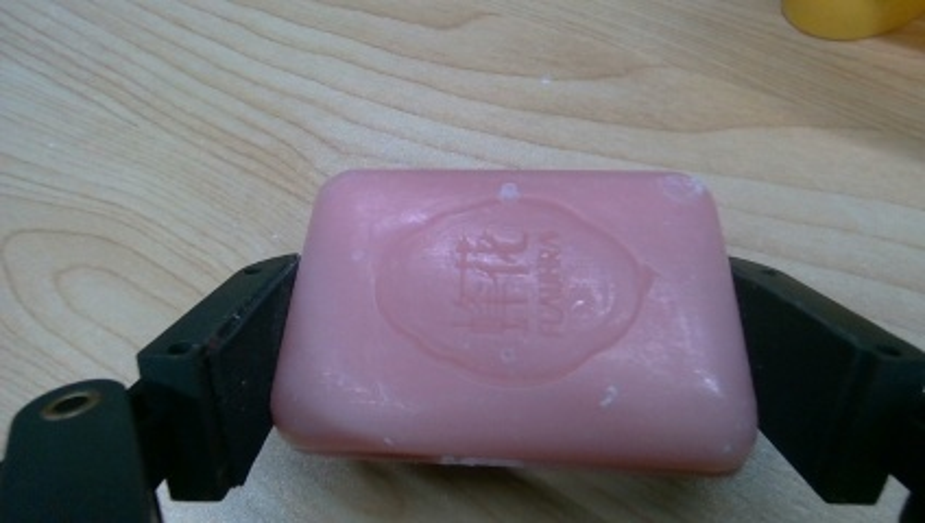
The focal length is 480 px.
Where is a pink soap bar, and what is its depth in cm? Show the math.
Pixel: (511, 321)
Opposite edges: (289, 319), (739, 323)
Size in the image = sqrt((739 - 289)^2 + (323 - 319)^2) = 450 px
True size: about 7.0 cm
Depth = focal length * true size / size in the image = 480 * 7.0 / 450 = 7.5 cm
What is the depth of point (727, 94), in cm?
12.8
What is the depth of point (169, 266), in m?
0.117
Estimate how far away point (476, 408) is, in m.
0.067
